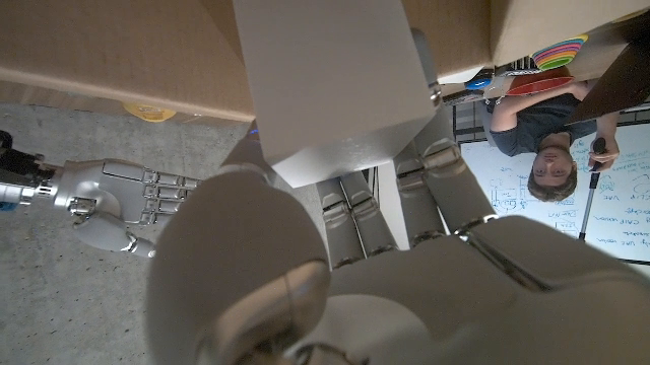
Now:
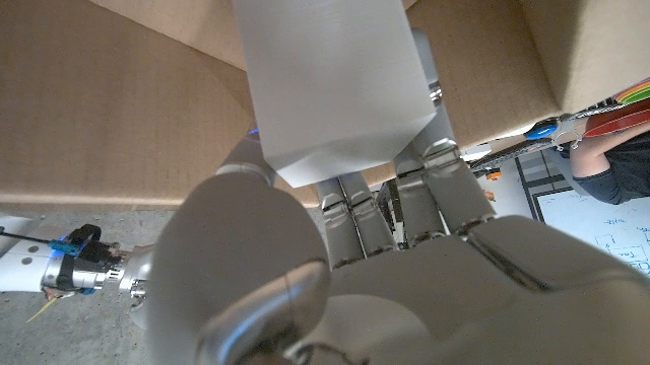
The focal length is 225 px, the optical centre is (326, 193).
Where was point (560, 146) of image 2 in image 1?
[488, 100]
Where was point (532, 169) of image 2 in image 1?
[464, 119]
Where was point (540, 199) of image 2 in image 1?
[463, 146]
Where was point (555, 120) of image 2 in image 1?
[490, 74]
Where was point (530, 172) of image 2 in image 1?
[461, 121]
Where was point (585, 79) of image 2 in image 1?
[511, 36]
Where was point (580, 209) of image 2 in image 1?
[487, 157]
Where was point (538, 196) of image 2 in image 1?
[462, 143]
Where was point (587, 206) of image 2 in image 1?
[492, 155]
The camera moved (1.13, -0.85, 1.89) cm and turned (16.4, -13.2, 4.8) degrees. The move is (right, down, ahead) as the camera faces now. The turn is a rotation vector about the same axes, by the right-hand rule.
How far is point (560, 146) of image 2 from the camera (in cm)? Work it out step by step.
In image 1: (488, 100)
Lens distortion: small, but non-square pixels can throw off triangulation
Estimated depth: about 116.1 cm
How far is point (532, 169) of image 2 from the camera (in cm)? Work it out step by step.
In image 1: (464, 119)
Lens distortion: small
Corrected for the turn = (464, 119) rotated by (-16.4, 13.2, -4.8) degrees = (530, 164)
Disparity in y = 164 - 169 = -5 px, too small to triangulate
Estimated depth: about 162.5 cm
